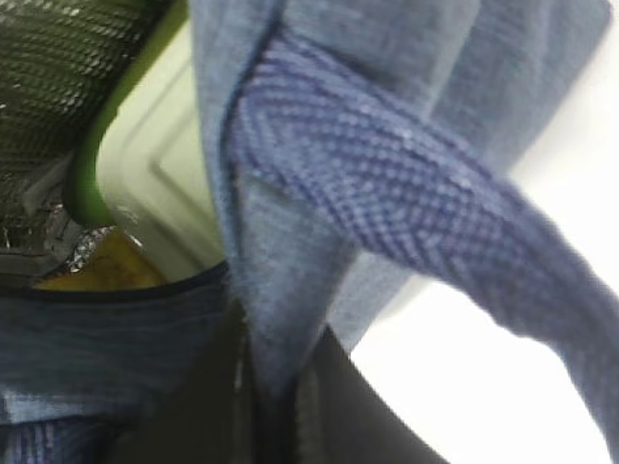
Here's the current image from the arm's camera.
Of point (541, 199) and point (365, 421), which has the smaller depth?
point (365, 421)
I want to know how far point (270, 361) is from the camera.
3.8 inches
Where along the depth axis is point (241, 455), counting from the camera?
2.8 inches
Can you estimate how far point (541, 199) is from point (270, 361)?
7.0 inches
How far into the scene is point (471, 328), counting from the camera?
10.1 inches
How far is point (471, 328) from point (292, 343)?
6.9 inches
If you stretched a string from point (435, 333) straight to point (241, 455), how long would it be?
7.9 inches
